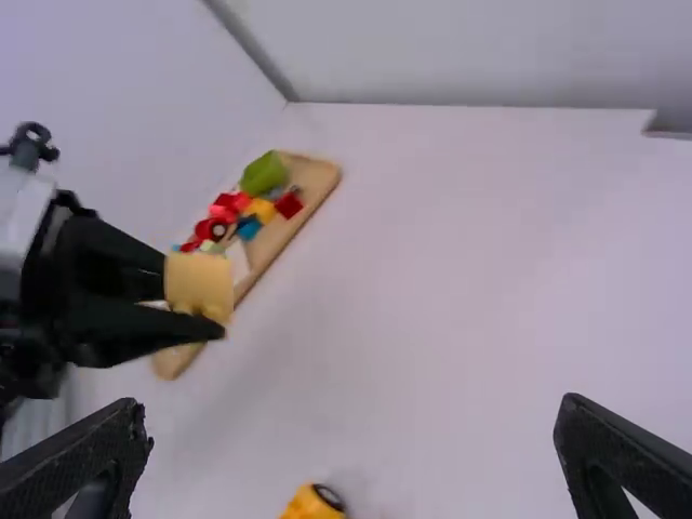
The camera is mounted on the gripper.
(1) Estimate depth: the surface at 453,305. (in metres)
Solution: ~0.361 metres
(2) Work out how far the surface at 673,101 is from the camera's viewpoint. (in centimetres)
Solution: ~36.1 centimetres
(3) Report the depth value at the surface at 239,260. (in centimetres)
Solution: ~59.7 centimetres
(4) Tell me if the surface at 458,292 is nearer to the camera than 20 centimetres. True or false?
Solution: false
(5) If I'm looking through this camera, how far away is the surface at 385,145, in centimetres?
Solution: ~58.1 centimetres
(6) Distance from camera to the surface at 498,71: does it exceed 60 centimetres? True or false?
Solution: false
